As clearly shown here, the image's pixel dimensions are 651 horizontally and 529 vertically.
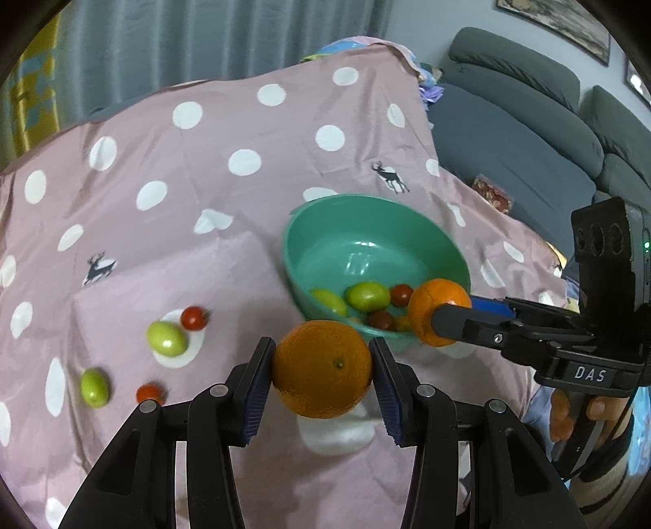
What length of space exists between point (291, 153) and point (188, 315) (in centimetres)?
40.8

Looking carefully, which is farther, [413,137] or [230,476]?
[413,137]

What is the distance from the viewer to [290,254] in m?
0.255

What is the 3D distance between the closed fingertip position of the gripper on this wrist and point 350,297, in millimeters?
146

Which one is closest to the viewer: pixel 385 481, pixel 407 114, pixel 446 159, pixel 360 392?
pixel 360 392

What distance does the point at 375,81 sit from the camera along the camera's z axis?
0.469m

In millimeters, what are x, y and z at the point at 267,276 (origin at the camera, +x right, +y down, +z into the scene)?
(-61, -1, 269)

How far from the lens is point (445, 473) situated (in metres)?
0.041

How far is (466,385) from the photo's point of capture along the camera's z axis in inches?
9.13

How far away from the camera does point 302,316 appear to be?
0.782 feet

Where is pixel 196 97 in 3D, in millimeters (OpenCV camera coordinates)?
(-279, -399, 393)

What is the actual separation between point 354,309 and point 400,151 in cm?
46.2

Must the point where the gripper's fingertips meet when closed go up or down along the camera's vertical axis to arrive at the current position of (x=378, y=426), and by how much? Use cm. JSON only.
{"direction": "down", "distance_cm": 8.5}

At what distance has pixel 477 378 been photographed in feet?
0.784

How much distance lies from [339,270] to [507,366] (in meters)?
0.268

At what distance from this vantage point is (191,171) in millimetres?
413

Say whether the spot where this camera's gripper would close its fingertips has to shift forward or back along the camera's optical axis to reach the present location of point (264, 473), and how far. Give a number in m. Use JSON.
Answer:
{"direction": "forward", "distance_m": 0.030}

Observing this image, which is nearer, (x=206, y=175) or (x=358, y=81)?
(x=206, y=175)

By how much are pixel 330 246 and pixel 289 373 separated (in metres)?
0.253

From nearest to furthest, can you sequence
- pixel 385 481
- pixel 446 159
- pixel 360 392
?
1. pixel 360 392
2. pixel 385 481
3. pixel 446 159

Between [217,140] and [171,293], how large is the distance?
359 mm

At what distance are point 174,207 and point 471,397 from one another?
1.707ft

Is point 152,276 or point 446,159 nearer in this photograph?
point 152,276

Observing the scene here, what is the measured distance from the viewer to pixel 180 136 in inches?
15.64

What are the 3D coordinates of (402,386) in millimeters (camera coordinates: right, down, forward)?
(28, 39, 80)

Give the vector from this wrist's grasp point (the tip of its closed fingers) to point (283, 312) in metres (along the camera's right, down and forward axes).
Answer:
(-0.038, 0.000, 0.113)

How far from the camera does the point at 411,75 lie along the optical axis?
1.570ft
